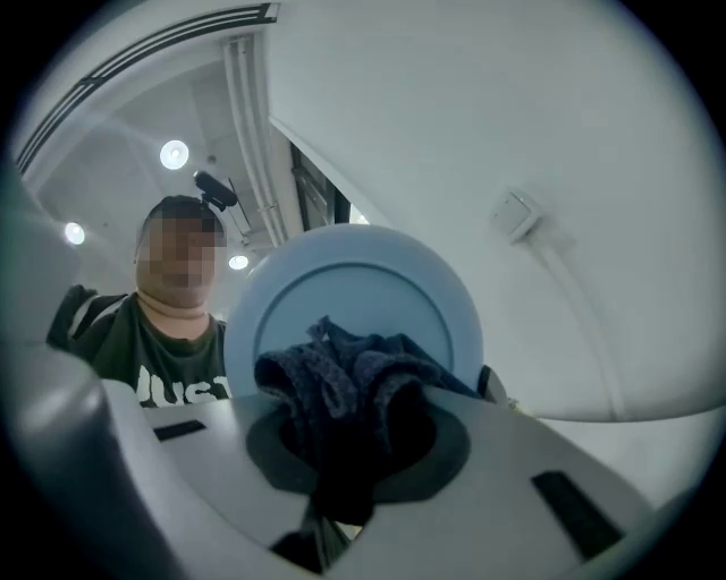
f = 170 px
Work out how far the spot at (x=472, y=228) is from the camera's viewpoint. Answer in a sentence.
The camera is separated from the spot at (x=472, y=228) by 369 mm.
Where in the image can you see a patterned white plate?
I'd need a view that shows the patterned white plate, and this one doesn't.
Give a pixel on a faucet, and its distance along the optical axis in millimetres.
I can't find the faucet in this picture.
